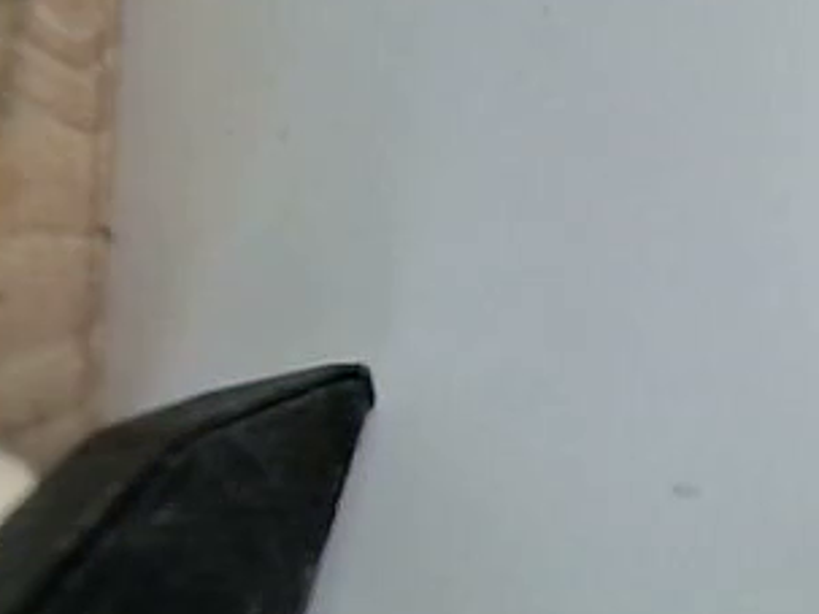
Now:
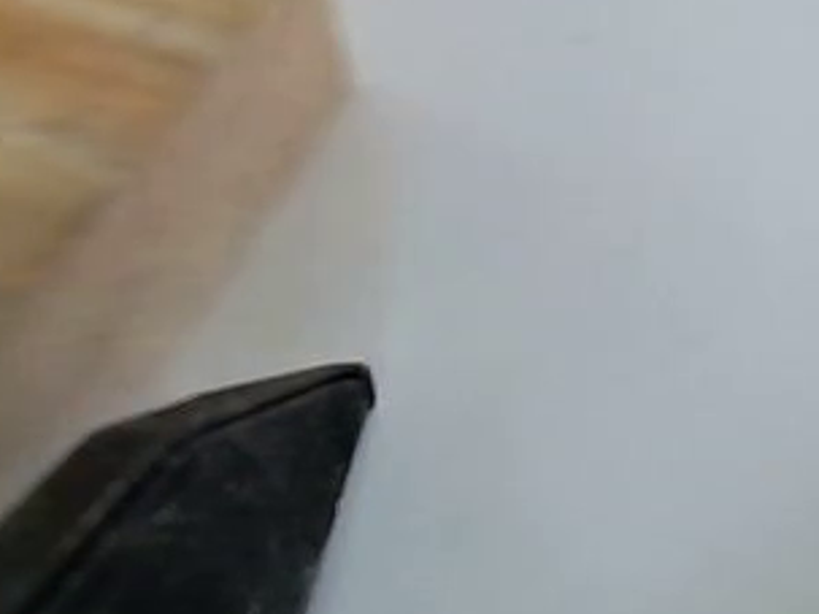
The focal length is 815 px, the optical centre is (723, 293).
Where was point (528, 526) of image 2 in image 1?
out of view
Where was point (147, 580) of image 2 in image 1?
on the gripper
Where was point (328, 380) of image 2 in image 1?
on the gripper
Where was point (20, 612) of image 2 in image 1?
on the gripper
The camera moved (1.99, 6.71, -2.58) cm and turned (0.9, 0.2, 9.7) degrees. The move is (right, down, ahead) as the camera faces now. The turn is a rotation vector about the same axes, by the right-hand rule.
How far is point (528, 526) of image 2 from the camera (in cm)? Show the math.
In image 1: out of view, so can't triangulate
Depth by eye ≈ 10.2 cm
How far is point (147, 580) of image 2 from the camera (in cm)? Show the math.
In image 1: it moves with the camera, so can't triangulate
Depth by eye ≈ 6.2 cm
